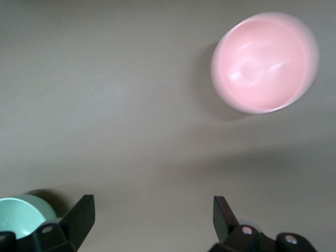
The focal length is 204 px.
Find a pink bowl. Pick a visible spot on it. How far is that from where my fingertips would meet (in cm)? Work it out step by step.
Where the fingertips would meet: pixel (156, 200), depth ≈ 16.4 cm
Pink bowl: pixel (265, 63), depth ≈ 32.9 cm
Ahead = object depth − fingertip depth = 32.9 − 16.4 = 16.5 cm
Right of the fingertips ≈ 16.7 cm
Down from the fingertips ≈ -16.3 cm
Total distance = √(ahead² + right² + down²) = √(16.5² + 16.7² + (-16.3)²) = 28.6 cm
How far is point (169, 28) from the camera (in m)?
0.347
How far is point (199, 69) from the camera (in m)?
0.349
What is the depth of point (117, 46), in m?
0.360
